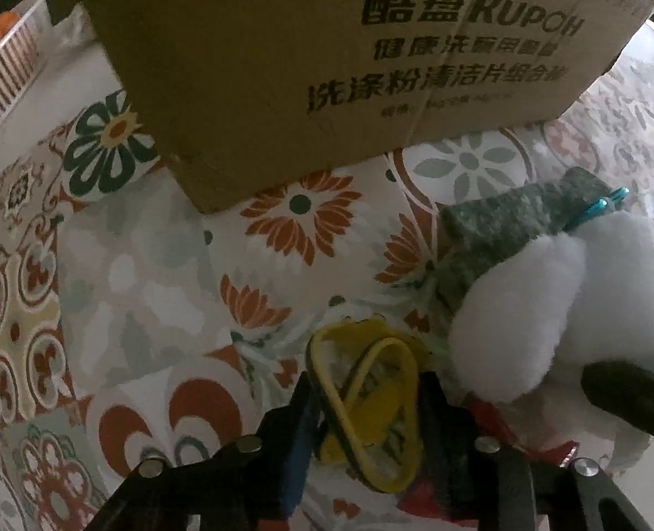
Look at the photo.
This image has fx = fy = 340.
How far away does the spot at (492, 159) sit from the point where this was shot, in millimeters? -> 166 mm
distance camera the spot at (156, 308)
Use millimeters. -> 138 mm
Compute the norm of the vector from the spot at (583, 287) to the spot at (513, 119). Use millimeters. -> 134 mm
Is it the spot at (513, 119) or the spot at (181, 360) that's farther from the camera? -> The spot at (513, 119)
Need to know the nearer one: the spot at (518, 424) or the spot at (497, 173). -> The spot at (518, 424)
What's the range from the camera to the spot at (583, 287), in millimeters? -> 76 mm
